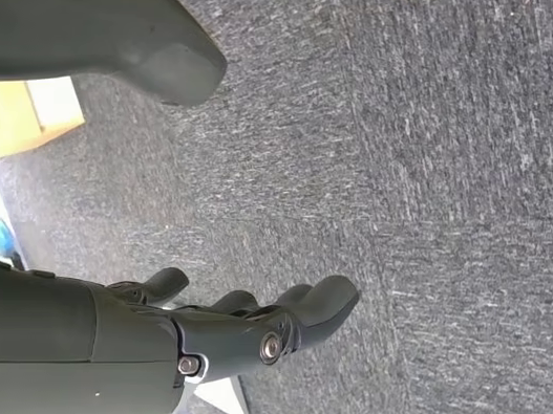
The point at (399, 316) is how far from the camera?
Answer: 830 millimetres
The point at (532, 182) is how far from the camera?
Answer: 610 millimetres
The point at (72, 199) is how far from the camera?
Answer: 1755 millimetres
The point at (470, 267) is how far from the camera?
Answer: 707 millimetres
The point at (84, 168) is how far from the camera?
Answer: 1568 millimetres
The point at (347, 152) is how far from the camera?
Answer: 788 millimetres
